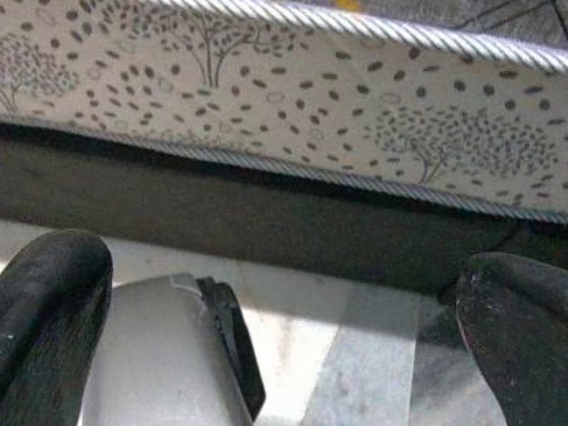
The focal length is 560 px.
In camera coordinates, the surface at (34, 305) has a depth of seven centimetres.
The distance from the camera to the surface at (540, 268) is nine centimetres.
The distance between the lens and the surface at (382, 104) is thirty centimetres.
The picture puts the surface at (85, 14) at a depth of twenty-eight centimetres.
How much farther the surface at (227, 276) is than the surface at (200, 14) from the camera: twenty-nine centimetres.
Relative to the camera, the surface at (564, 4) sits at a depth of twenty-six centimetres.
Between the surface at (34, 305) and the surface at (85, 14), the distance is twenty-five centimetres.
